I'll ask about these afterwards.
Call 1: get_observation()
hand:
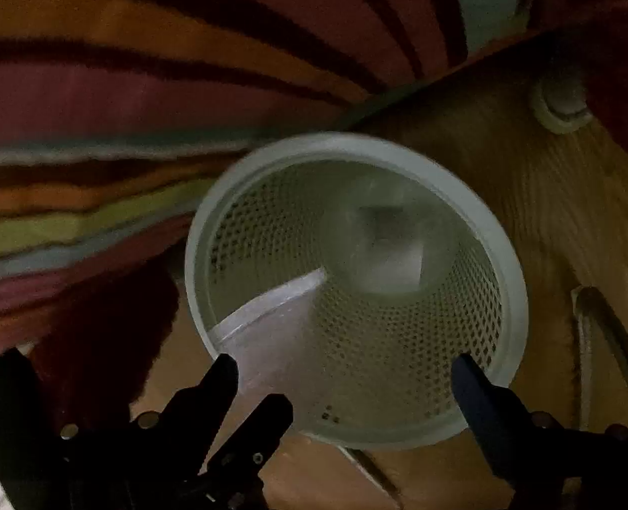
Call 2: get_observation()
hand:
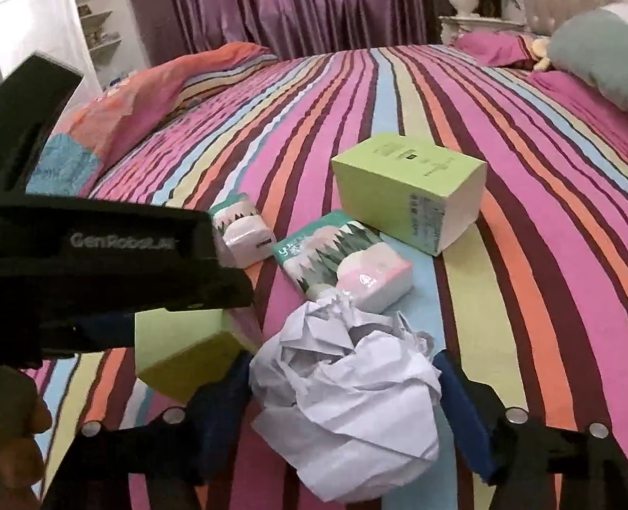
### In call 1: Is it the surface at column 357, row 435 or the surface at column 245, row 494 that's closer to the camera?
The surface at column 245, row 494.

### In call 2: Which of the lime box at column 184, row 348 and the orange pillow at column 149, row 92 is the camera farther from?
The orange pillow.

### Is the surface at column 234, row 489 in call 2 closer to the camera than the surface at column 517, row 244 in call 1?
Yep.

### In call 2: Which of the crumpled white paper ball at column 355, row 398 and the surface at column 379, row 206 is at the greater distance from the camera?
The surface at column 379, row 206.

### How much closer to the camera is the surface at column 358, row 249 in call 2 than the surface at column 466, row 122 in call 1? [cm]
14.4 cm.

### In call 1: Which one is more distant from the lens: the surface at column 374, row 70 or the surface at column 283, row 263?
The surface at column 283, row 263.

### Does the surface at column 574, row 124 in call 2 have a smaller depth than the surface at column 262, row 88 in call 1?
Nope.

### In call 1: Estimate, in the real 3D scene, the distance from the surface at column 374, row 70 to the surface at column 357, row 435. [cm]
Around 27.5 cm.

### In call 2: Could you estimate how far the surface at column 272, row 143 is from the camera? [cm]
Around 37.2 cm.

